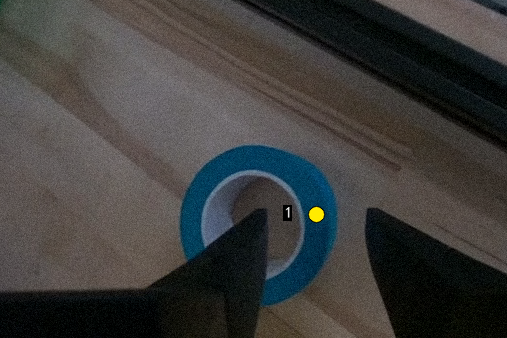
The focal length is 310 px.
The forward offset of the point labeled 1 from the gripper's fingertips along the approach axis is 8 millimeters.
